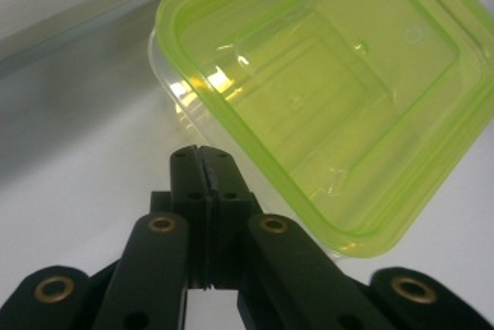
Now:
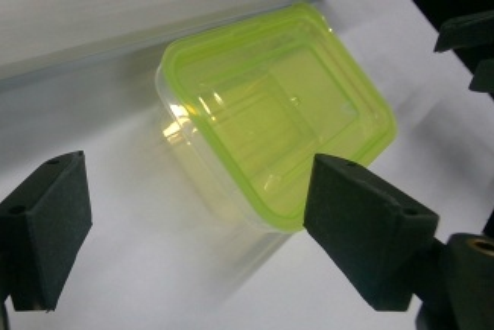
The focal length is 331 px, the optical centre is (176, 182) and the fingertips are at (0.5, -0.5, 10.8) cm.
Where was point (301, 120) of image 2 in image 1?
[365, 69]
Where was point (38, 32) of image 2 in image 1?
[2, 6]
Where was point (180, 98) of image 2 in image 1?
[183, 72]
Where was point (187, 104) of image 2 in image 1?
[194, 79]
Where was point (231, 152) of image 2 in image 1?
[260, 136]
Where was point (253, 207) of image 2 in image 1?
[300, 218]
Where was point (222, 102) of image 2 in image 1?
[249, 66]
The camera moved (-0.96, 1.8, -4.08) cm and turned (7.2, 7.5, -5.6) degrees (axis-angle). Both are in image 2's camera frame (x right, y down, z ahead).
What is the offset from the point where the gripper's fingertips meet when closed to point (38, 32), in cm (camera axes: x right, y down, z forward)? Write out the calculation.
Match in image 1: (2, 6)
Lens distortion: small
With the camera's turn undone = (2, 6) rotated by (-7.2, -7.5, 5.6) degrees = (-27, 27)
Parallax in x = -27 - 38 = -65 px
Pixels from centre = -27 - 176 = -203 px
Depth = (focal length * move right - pixels from centre * move ahead) / parallax = (331 * (-0.96) - (-203) * (-4.08)) / (-65) = (-317.76 - 828.24) / (-65) = -1146 / (-65) = 17.6 cm
Right of the camera = (x - centre x) * depth / focal length = (38 - 176) * 17.6 / 331 = -7.3 cm
Down from the camera = (y - centre y) * depth / focal length = (32 - 182) * 17.6 / 331 = -8.0 cm
Offset = (right, down, depth) - fingertips = (-7.3, -8.0, 17.6) - (0.5, -0.5, 10.8) = (-7.8, -7.5, 6.8) cm
Between the fingers? no
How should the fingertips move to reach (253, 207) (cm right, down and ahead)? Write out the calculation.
Match in image 1: (300, 218)
Lens distortion: small
With the camera's turn undone = (300, 218) rotated by (-7.2, -7.5, 5.6) degrees = (249, 268)
Parallax in y = 268 - 207 = 61 px
Pixels from centre = 268 - 182 = 86 px
Depth = (focal length * move down - pixels from centre * move ahead) / parallax = (331 * 1.8 - 86 * (-4.08)) / 61 = (595.8 - (-350.88)) / 61 = 946.68 / 61 = 15.5 cm
Right of the camera = (x - centre x) * depth / focal length = (253 - 176) * 15.5 / 331 = 3.6 cm
Down from the camera = (y - centre y) * depth / focal length = (207 - 182) * 15.5 / 331 = 1.2 cm
Offset = (right, down, depth) - fingertips = (3.6, 1.2, 15.5) - (0.5, -0.5, 10.8) = (3.1, 1.7, 4.7) cm
Between the fingers? no
